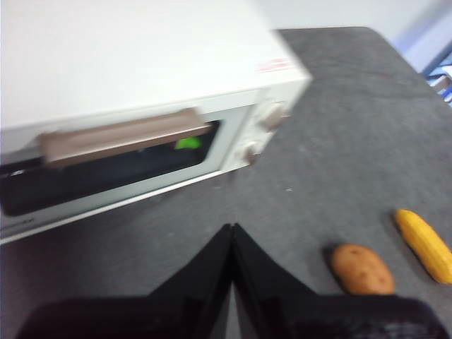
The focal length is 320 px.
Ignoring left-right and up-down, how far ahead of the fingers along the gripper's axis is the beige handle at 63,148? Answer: ~0.126 metres.
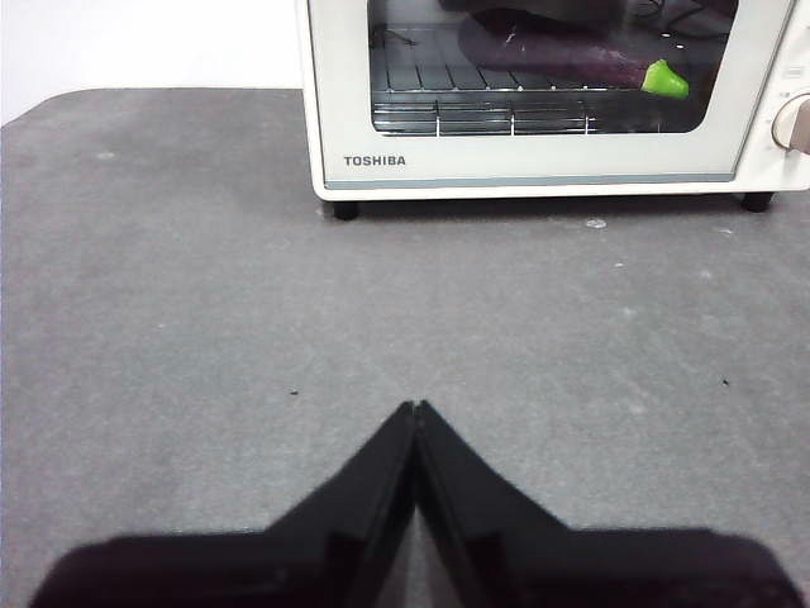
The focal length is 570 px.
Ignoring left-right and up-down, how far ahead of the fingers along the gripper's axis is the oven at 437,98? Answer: ~0.285 metres.
